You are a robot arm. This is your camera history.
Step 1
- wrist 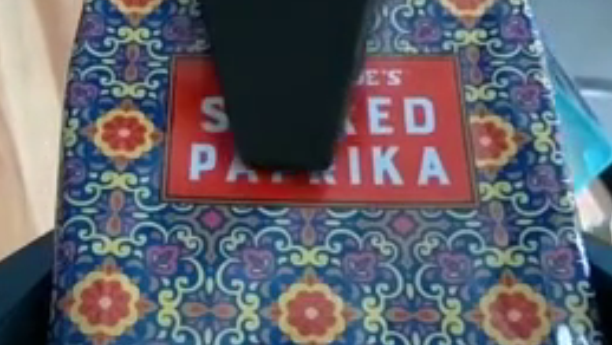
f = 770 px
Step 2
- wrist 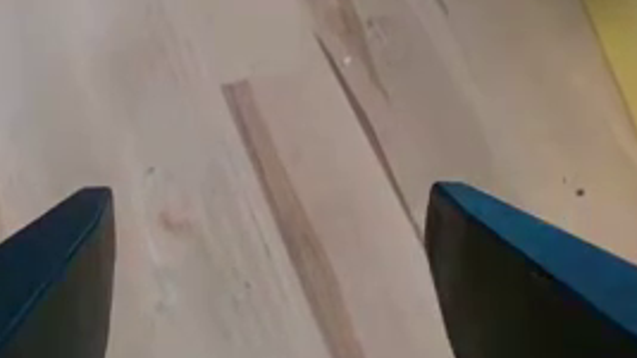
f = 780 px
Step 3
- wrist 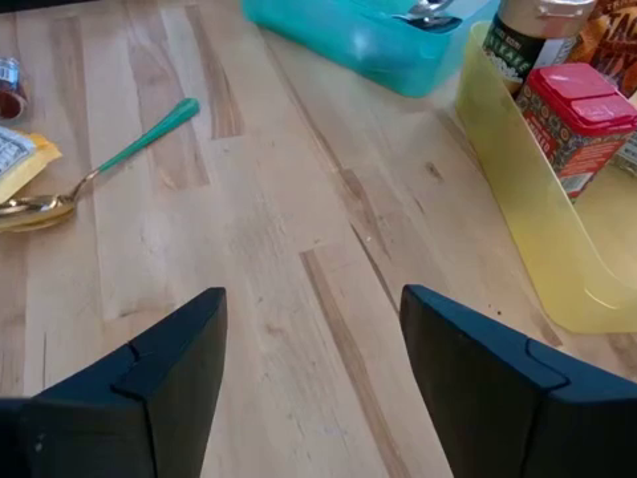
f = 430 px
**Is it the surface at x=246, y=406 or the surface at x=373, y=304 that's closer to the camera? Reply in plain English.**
Pretty sure it's the surface at x=246, y=406.

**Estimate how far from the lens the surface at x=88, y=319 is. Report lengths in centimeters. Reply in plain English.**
Its depth is about 25.8 cm.

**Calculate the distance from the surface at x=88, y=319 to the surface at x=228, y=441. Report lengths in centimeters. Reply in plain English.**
Straight line: 11.6 cm.

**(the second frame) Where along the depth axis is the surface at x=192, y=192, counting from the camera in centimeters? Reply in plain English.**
The depth is 26.9 cm.

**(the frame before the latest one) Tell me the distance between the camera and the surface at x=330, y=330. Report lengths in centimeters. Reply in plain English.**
Around 25.3 cm.

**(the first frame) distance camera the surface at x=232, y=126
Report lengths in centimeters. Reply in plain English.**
It's roughly 8.8 cm from the lens.

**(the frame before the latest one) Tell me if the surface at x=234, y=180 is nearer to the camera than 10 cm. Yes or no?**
No

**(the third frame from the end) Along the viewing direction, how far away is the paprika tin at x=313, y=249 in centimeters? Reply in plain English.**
Roughly 8.6 cm from the viewpoint.

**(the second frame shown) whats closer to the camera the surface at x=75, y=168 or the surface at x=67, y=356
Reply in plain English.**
The surface at x=67, y=356 is closest.

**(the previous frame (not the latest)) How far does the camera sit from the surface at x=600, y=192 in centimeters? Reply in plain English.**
Looks like 29.0 cm.

